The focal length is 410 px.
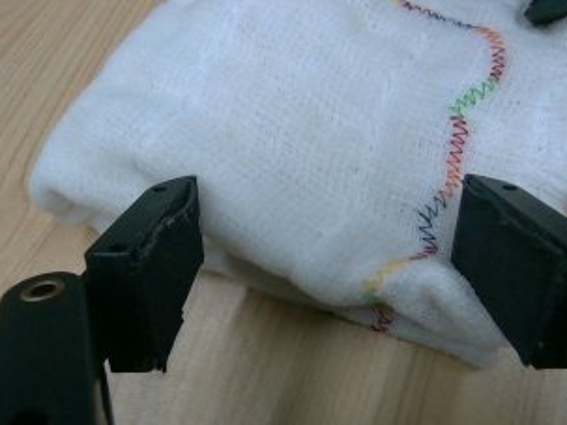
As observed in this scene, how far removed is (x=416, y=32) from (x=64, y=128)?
10.0 centimetres

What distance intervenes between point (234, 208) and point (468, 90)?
68mm

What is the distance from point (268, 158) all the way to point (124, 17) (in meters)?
0.121

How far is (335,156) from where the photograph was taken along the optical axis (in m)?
0.099

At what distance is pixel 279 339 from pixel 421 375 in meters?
0.039

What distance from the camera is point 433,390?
0.101 metres

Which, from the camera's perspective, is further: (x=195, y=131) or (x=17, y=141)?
(x=17, y=141)

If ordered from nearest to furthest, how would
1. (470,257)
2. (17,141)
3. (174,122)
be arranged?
(470,257) < (174,122) < (17,141)

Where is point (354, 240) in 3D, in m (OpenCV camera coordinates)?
(0.017, 0.007, 0.095)

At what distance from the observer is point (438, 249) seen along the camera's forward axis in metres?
0.090

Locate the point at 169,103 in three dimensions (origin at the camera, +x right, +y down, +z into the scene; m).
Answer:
(-0.029, -0.028, 0.105)

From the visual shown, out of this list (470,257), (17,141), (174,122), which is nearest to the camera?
(470,257)

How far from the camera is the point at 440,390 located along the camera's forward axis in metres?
0.101

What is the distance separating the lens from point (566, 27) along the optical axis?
11.0 cm

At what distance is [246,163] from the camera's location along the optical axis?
9.9cm

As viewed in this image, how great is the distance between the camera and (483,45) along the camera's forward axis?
11.0cm

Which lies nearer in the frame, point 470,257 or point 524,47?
point 470,257

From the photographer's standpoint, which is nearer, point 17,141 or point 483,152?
point 483,152

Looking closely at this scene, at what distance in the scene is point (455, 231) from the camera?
87 mm

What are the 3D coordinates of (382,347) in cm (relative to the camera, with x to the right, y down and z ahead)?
(2.7, 3.6, 10.7)

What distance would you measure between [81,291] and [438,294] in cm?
6.7

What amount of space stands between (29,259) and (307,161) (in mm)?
100

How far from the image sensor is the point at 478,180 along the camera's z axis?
0.081 meters
